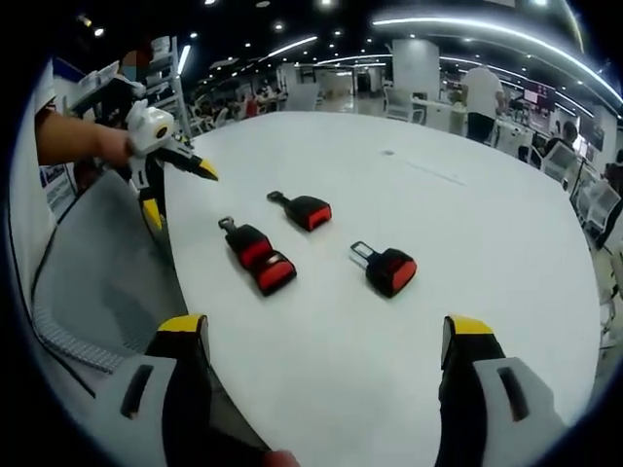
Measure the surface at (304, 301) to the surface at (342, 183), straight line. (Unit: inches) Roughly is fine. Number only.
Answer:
12
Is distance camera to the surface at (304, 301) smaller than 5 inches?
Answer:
no
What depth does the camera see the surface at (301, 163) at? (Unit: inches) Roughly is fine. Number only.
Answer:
22
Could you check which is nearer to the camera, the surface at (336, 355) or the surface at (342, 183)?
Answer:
surface at (336, 355)
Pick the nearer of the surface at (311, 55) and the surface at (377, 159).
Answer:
surface at (377, 159)
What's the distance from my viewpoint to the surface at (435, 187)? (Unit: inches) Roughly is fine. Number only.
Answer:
18
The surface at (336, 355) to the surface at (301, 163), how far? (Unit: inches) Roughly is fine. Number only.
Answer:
20
